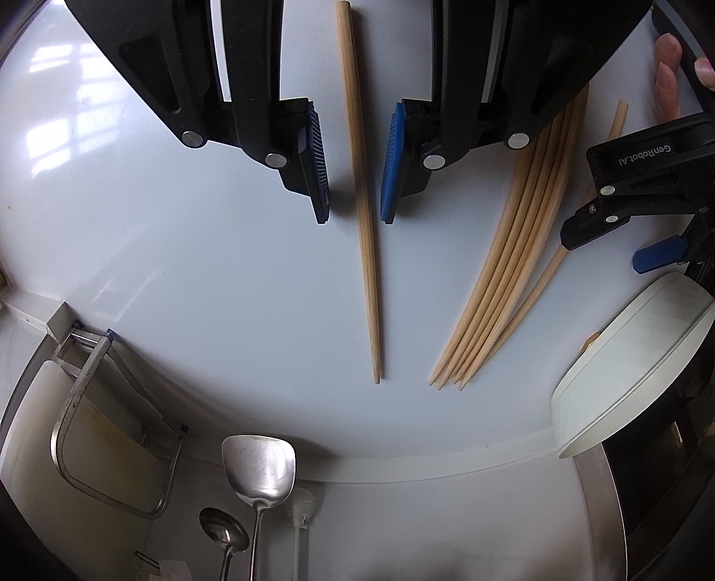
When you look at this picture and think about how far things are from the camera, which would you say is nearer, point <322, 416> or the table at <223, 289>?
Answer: The table at <223, 289> is in front.
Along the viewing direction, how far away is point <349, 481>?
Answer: It's about 308 millimetres away.
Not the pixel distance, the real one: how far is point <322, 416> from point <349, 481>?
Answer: That's roughly 156 millimetres.
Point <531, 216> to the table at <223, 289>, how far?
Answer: That's roughly 188 millimetres.
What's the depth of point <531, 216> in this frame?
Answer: 126 millimetres from the camera.
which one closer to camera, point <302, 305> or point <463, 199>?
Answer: The nearer one is point <463, 199>.
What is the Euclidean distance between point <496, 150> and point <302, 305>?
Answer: Around 140 millimetres.
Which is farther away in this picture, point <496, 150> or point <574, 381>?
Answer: Point <574, 381> lies farther out.
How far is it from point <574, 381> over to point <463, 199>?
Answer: Straight line: 227 millimetres.
